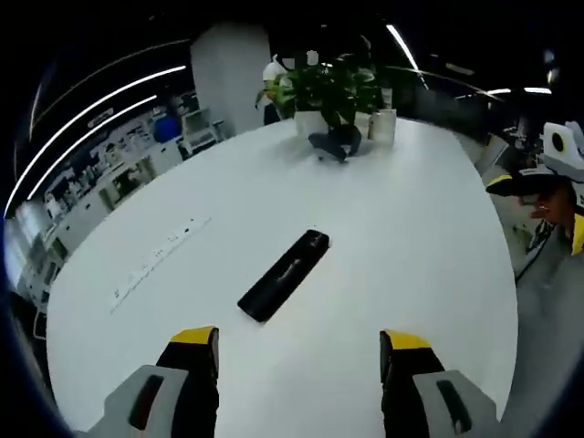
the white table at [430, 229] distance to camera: 28.1cm
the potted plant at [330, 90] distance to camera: 42.0cm
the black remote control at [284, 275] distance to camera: 23.1cm
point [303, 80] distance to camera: 43.3cm
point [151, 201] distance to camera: 48.2cm
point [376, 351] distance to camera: 16.2cm
